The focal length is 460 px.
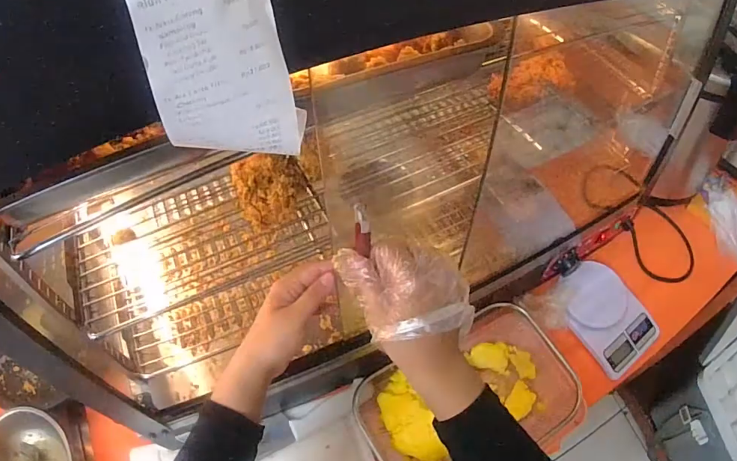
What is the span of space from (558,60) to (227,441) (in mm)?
616

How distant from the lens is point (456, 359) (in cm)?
36.2

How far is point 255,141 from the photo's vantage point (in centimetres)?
19.3

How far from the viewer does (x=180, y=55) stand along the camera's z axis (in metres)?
0.147

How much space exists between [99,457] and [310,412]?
1.133 ft

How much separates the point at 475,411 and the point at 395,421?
0.237 m

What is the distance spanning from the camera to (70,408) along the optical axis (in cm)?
61.3

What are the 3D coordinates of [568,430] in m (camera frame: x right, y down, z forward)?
(0.309, 0.299, 0.602)

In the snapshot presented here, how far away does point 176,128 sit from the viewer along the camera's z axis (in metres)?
0.169

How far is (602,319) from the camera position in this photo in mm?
687

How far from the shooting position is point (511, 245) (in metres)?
0.657

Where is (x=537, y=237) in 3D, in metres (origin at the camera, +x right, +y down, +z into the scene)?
(0.257, 0.012, 0.667)

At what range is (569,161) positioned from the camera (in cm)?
76.5

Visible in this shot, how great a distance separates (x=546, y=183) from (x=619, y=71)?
0.787 ft

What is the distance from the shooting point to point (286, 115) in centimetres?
19.2

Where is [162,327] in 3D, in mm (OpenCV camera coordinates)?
(-275, 134, 567)
